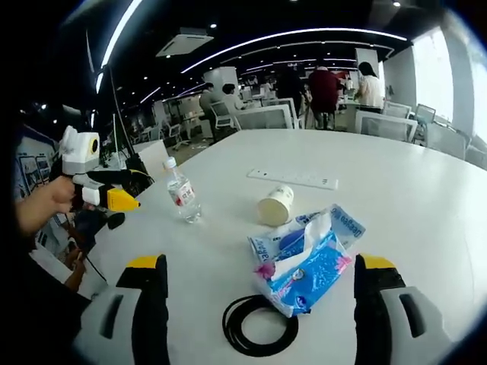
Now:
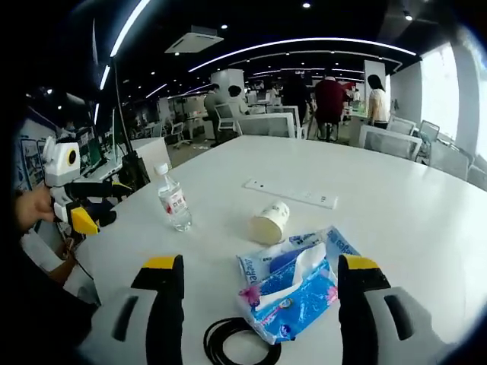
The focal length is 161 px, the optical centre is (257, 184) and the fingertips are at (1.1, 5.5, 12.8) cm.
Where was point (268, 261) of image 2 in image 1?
[277, 241]
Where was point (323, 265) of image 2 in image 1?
[329, 235]
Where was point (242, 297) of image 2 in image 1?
[257, 274]
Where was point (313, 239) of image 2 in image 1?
[318, 215]
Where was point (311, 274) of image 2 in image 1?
[320, 244]
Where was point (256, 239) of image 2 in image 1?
[264, 222]
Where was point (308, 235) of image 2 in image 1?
[313, 214]
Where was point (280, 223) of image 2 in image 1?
[286, 203]
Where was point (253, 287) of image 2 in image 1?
[266, 264]
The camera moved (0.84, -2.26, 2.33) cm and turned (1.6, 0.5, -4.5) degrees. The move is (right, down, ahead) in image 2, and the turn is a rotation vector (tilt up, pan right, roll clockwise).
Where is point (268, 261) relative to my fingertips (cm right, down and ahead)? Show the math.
Same point in image 1: (277, 241)
Lens distortion: too large to triangulate
Depth by eye ~ 27.8 cm
Right of the camera ~ 2.0 cm
Down from the camera ~ 14.6 cm
From the fingertips = (right, down, depth) - fingertips = (2.0, 14.6, 27.8) - (1.1, 5.5, 12.8) = (0.9, 9.1, 15.0) cm
Would the fingertips close on that exact spot? no
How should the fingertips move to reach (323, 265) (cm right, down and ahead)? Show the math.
Same point in image 1: (329, 235)
Lens distortion: too large to triangulate
Depth by eye ~ 20.1 cm
Right of the camera ~ 9.6 cm
Down from the camera ~ 11.8 cm
From the fingertips = (right, down, depth) - fingertips = (9.6, 11.8, 20.1) - (1.1, 5.5, 12.8) = (8.5, 6.3, 7.3) cm
Would the fingertips close on that exact spot? no
